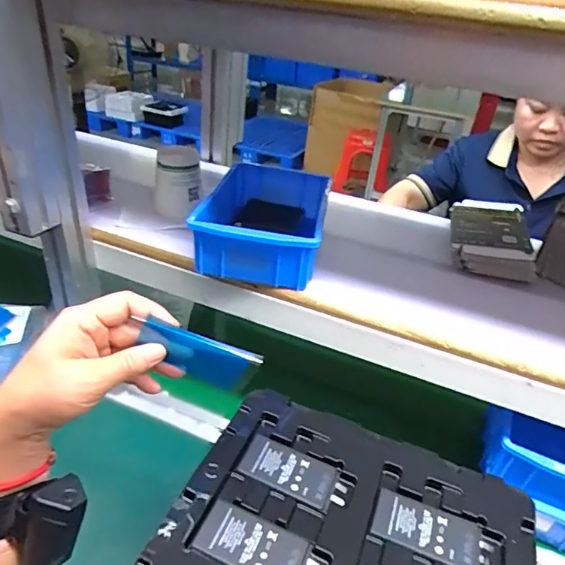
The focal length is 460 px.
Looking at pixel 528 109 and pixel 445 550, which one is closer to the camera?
pixel 445 550

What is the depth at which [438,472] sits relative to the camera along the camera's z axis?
0.42 metres

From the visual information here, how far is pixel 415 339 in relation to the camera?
442 mm

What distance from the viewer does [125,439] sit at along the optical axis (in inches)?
22.30

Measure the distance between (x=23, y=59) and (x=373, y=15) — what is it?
30.7 centimetres

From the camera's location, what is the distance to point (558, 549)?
0.50m

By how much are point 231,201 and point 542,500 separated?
0.48 m

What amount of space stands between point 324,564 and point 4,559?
0.23m

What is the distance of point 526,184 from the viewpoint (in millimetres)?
1006

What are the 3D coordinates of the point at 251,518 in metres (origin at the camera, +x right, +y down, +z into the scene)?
(-0.025, 0.189, 0.371)

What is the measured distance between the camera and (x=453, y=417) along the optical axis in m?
0.73

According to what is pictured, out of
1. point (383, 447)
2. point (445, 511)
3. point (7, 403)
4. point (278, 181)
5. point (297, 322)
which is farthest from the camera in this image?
point (278, 181)

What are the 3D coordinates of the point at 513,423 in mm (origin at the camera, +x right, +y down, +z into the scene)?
(243, 148, 484)

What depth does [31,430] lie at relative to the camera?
0.30 m

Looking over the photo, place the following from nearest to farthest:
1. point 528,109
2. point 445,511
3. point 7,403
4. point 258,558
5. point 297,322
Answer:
point 7,403
point 258,558
point 445,511
point 297,322
point 528,109

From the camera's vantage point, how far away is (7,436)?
11.77 inches

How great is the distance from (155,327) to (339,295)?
210 mm

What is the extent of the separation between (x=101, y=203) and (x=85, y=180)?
0.106 feet

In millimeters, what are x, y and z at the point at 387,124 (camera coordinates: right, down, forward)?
(611, -921, 2688)

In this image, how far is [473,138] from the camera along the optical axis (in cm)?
104.9

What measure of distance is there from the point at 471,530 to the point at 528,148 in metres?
0.84

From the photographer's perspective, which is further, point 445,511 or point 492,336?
point 492,336

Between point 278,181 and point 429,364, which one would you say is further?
point 278,181
